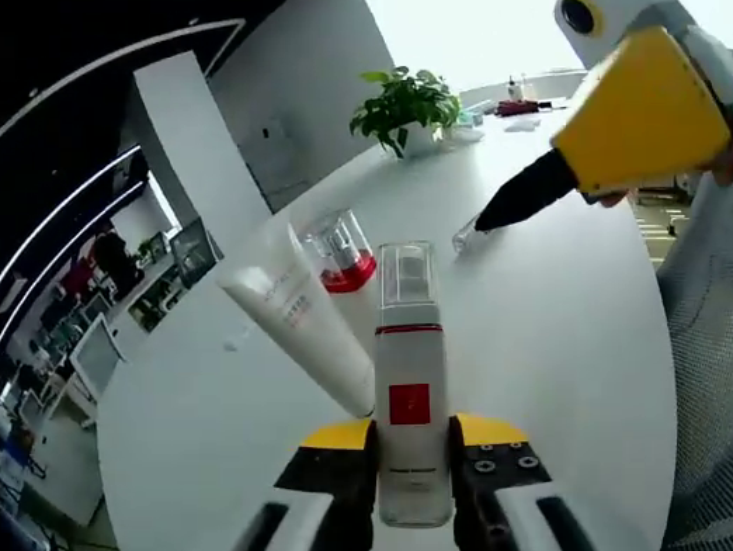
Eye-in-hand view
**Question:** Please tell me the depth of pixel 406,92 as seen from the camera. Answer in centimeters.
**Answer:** 86.3 centimeters.

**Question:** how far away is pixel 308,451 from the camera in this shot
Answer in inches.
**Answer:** Roughly 3.2 inches from the viewpoint.

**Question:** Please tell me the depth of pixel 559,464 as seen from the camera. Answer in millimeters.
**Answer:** It's 142 millimeters away.

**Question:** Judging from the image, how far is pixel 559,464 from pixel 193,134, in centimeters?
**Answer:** roughly 315.8 centimeters

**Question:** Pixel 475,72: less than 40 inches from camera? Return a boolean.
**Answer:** false

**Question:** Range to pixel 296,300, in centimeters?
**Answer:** The depth is 17.6 centimeters.

